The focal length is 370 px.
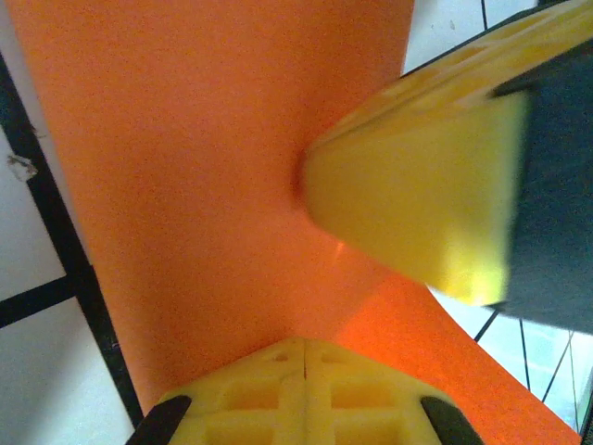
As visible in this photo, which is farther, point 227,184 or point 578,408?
point 578,408

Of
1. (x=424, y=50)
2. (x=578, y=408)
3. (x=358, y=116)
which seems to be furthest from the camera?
(x=578, y=408)

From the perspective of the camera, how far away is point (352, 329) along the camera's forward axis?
10.9cm

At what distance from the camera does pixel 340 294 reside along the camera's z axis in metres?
0.10

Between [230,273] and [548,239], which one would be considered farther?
[230,273]

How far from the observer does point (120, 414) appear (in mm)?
69

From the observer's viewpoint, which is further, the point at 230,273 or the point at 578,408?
the point at 578,408

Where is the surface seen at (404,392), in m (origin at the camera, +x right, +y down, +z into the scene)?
(0.020, 0.030, 0.066)

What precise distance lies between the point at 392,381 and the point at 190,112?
0.07 meters

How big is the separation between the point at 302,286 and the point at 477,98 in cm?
6.1

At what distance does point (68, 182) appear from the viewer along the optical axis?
0.204 ft

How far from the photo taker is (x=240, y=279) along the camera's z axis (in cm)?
8.3

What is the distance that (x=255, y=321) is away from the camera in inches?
3.41

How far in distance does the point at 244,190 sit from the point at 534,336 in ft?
0.78

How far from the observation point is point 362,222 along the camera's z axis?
67 millimetres

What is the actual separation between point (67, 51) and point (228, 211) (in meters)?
0.04

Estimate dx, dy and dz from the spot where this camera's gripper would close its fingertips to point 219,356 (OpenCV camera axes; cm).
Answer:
(-1.8, -0.5, -1.3)

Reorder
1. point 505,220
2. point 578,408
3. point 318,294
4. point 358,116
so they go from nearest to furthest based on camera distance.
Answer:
point 505,220 < point 358,116 < point 318,294 < point 578,408

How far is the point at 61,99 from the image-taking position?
60mm

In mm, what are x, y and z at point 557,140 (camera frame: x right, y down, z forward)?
(34, -11, 47)

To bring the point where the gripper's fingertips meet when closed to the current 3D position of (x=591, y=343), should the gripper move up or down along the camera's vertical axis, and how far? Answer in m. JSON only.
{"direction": "down", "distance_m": 0.082}

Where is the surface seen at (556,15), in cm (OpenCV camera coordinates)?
(4.9, -3.9, 6.8)

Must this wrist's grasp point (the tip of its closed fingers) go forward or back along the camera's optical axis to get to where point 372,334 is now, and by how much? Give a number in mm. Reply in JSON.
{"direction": "forward", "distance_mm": 20}

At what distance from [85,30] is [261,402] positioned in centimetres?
7.4

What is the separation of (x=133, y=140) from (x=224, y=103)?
0.02m

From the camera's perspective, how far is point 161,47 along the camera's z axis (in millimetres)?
69

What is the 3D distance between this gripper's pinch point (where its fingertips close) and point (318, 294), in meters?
0.02
